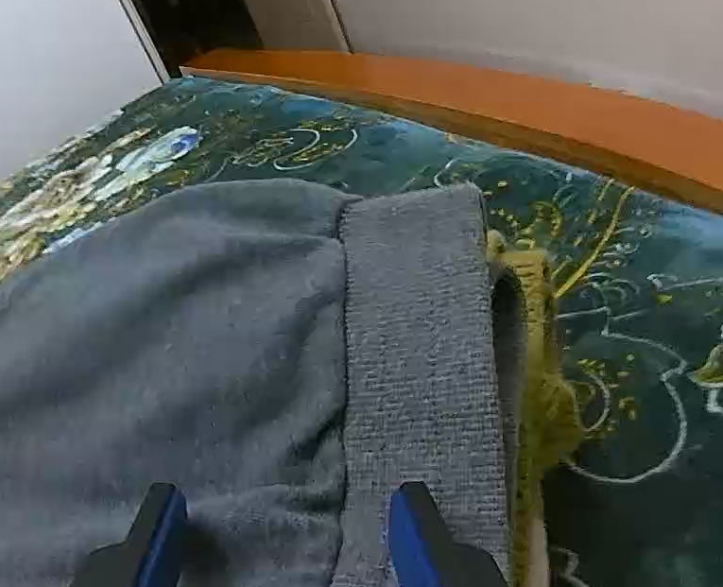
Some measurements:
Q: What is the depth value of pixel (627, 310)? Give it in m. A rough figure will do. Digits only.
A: 0.29
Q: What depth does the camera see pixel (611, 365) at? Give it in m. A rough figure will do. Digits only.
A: 0.27
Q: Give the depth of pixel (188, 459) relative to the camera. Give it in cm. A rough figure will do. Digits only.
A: 14
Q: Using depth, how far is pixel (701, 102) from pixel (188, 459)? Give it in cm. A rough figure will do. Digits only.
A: 170
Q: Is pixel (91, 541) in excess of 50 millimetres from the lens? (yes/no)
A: Yes.
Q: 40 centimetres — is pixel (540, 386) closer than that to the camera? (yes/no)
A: Yes.
